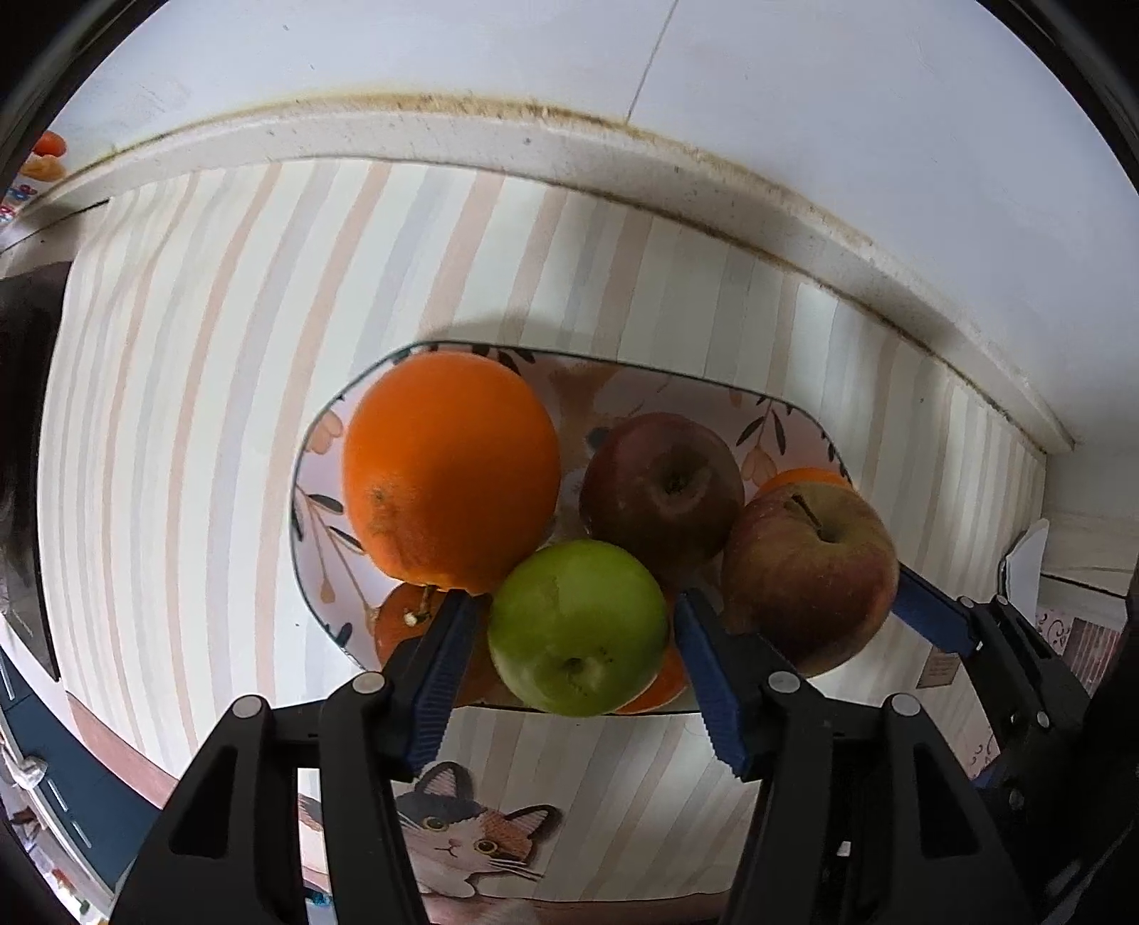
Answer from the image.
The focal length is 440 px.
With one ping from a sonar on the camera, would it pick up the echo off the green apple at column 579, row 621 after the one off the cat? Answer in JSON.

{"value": "no"}

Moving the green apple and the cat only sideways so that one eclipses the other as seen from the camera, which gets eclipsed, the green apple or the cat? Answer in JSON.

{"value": "the cat"}

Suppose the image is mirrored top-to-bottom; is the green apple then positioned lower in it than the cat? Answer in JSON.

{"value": "yes"}

